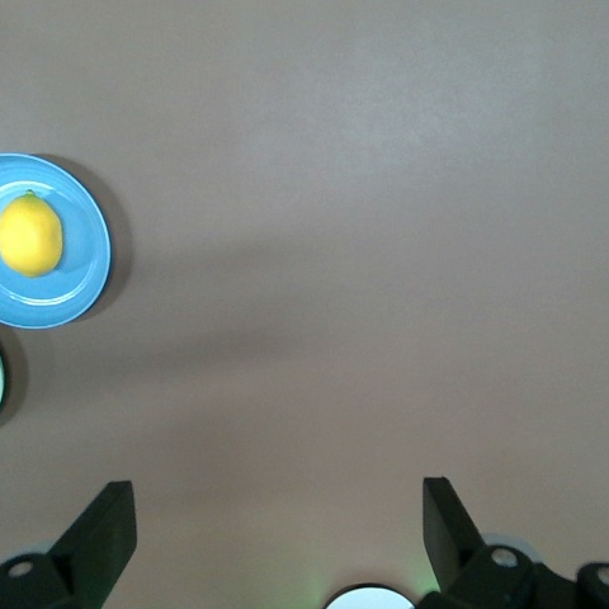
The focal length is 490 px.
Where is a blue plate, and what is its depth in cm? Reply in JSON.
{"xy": [75, 273], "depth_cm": 57.2}
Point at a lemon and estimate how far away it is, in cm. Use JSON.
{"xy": [29, 236], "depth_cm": 50.8}
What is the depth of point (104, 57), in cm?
52.2
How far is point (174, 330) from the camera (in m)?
0.599
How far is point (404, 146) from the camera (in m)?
0.542
